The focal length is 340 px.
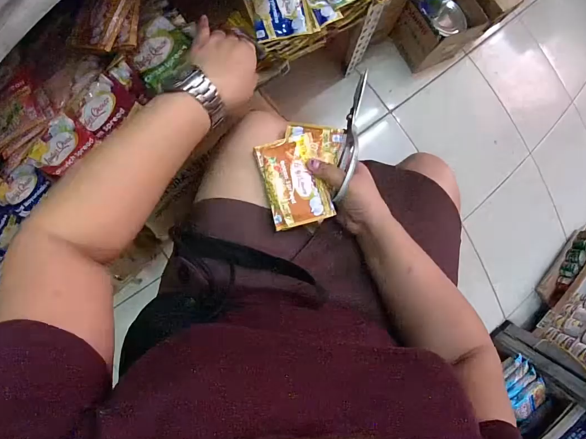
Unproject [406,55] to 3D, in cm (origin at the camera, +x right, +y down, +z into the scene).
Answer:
(36.9, -48.3, 91.7)

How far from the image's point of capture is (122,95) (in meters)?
0.383

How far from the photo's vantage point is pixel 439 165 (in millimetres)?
477

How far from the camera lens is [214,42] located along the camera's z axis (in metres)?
0.341

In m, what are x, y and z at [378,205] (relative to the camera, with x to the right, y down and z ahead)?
(0.106, -0.017, 0.415)

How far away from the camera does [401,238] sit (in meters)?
0.403

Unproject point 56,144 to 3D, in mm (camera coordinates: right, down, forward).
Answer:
(-306, -100, 361)

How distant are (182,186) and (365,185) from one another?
0.254m

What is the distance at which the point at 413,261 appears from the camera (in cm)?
38.6

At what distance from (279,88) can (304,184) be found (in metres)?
0.608

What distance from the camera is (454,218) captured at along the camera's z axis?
0.476m

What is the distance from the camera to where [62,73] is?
1.088ft

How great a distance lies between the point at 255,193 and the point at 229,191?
0.125 feet

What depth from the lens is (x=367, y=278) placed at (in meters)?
0.413

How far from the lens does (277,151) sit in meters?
0.415
